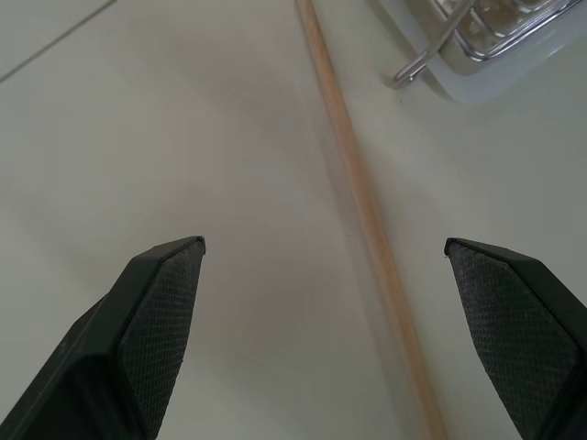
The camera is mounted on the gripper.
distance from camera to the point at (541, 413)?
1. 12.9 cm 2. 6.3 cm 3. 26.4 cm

2.

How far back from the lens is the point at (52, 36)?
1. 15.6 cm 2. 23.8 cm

1.

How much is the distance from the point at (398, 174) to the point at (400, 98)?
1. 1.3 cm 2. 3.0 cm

2.

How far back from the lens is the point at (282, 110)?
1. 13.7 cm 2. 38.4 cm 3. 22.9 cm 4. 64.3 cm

1.

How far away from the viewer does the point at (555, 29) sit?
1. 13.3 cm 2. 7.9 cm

1.

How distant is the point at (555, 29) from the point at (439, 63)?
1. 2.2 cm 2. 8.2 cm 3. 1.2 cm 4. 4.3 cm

4.

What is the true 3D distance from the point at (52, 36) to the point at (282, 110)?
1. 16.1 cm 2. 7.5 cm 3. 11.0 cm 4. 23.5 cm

3.

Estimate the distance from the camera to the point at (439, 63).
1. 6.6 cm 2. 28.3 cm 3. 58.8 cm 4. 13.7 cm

4.

